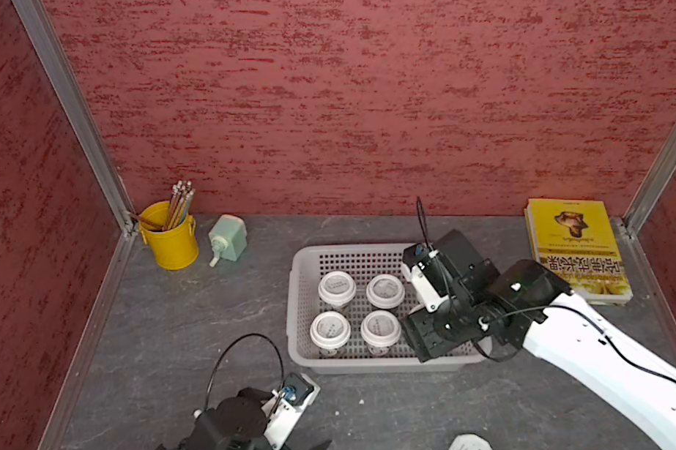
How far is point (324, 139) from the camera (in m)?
1.102
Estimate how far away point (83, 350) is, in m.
1.063
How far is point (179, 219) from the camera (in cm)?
106.5
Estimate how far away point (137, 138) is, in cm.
110.4
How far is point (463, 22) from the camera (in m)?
0.905
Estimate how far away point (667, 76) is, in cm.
99.3
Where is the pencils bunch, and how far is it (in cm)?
(181, 197), 104.2 cm
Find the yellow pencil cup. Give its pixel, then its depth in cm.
(174, 246), 110.1 cm
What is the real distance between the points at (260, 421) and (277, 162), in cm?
70.5
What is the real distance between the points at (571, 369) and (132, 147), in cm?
97.9
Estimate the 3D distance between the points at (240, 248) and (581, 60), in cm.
76.1
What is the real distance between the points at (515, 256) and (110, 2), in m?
0.915
